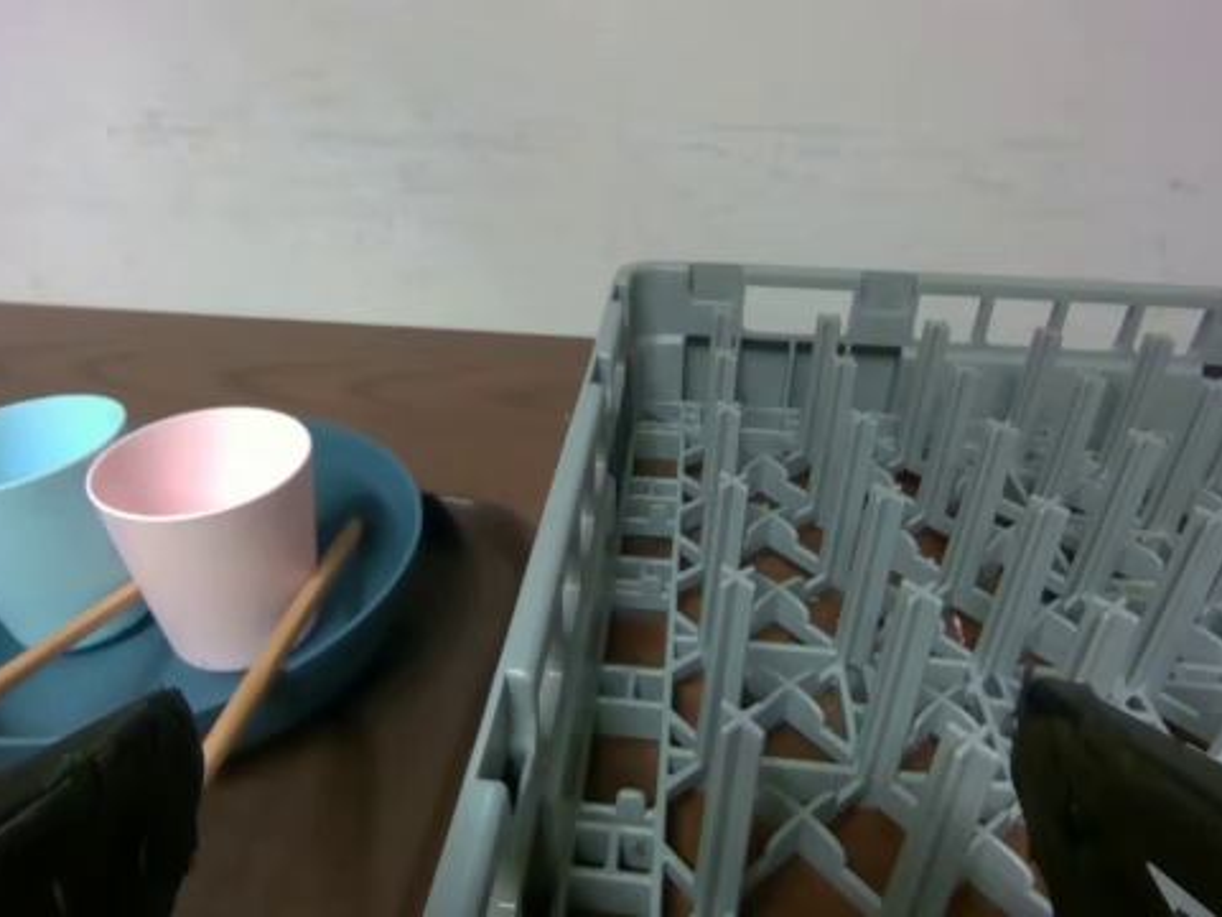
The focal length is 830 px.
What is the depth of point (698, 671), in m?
0.319
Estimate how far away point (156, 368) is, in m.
0.577
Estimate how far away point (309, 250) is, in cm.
62.5
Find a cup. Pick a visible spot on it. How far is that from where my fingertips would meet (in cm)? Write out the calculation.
Where the fingertips would meet: pixel (586, 758), depth ≈ 9.5 cm
Cup: pixel (202, 482), depth ≈ 32.3 cm
Forward = object depth - fingertip depth = 32.3 - 9.5 = 22.8 cm
Right of the fingertips ≈ -15.1 cm
Down from the fingertips ≈ -2.4 cm
Total distance = √(forward² + right² + down²) = √(22.8² + (-15.1)² + (-2.4)²) = 27.5 cm
